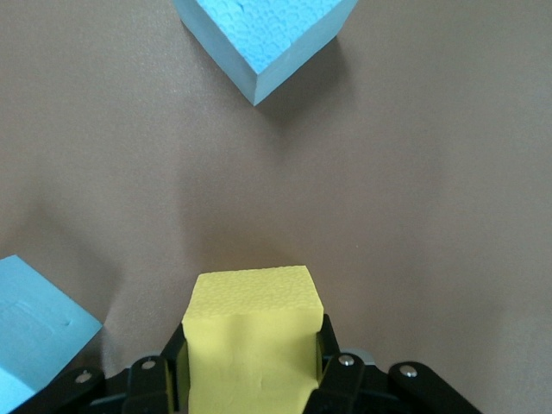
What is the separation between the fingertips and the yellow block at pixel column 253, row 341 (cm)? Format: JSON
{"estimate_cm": 3.6}
